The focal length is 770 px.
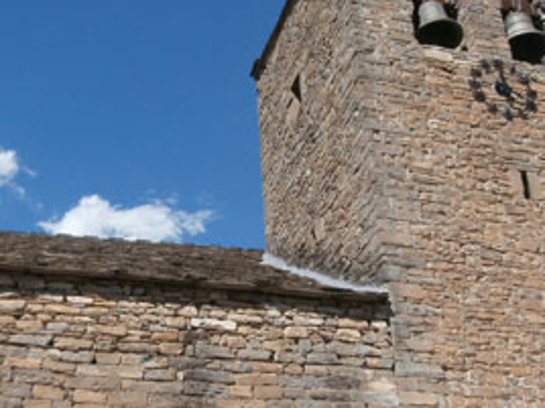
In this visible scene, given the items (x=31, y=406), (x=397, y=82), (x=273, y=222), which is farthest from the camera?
(x=273, y=222)

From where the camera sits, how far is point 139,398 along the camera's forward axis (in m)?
6.76

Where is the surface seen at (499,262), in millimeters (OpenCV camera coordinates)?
(2454, 647, 8553)

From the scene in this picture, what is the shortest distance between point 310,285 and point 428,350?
1327 millimetres

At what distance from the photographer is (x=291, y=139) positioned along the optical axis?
11611 mm

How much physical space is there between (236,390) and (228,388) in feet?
0.25

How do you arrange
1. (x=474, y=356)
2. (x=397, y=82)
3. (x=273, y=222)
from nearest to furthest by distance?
1. (x=474, y=356)
2. (x=397, y=82)
3. (x=273, y=222)

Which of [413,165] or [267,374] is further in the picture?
[413,165]

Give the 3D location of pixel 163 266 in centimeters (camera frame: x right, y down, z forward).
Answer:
(-112, 65, 783)

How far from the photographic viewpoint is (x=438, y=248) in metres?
8.42

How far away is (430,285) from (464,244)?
74 centimetres

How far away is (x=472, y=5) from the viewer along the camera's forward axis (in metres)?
10.7

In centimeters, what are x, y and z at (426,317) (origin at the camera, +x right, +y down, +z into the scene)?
(155, 116, 791)

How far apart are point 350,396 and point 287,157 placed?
508cm

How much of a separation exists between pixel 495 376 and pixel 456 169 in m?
2.52

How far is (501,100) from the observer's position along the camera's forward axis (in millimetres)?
9950

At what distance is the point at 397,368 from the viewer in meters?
7.54

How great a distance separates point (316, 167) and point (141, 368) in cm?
445

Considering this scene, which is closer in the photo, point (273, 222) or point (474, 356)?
point (474, 356)

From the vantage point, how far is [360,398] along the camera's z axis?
7.31 meters

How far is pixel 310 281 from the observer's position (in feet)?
27.3

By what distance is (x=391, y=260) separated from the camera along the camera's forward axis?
26.7 ft

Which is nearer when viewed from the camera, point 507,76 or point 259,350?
point 259,350
